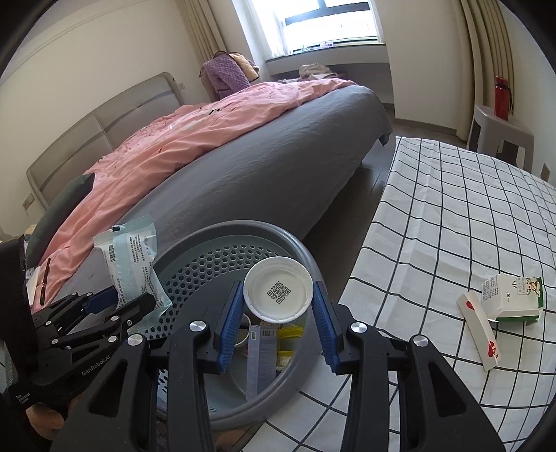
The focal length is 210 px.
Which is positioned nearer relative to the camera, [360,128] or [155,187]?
[155,187]

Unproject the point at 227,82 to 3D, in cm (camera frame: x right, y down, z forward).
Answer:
(-42.7, -127.7, 144.3)

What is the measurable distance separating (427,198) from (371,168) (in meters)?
1.005

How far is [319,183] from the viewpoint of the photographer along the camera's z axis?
59.0 centimetres

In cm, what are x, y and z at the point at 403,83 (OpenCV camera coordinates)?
(102.6, -122.2, 119.6)

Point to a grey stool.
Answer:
[500,132]

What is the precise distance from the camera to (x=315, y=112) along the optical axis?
576mm

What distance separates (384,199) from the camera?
0.252 meters

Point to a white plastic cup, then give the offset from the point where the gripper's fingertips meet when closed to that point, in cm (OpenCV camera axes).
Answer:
(278, 290), offset (-0.1, -0.2, -0.5)

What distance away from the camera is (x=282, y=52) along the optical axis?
196.6 centimetres

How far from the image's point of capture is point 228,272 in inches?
13.76

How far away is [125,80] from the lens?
139.0 cm

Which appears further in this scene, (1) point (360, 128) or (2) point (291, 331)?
(1) point (360, 128)

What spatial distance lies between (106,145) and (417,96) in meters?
2.834

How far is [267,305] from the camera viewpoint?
118mm

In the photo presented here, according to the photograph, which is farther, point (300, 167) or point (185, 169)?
point (300, 167)

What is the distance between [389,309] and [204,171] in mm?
413

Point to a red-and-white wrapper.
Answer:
[481, 334]

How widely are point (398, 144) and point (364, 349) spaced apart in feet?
1.351

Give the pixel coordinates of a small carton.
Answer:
(514, 296)

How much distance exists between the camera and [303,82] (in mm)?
859

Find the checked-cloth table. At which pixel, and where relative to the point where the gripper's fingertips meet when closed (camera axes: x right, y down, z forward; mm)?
(452, 226), offset (222, -45, 77)

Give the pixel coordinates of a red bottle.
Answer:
(502, 99)
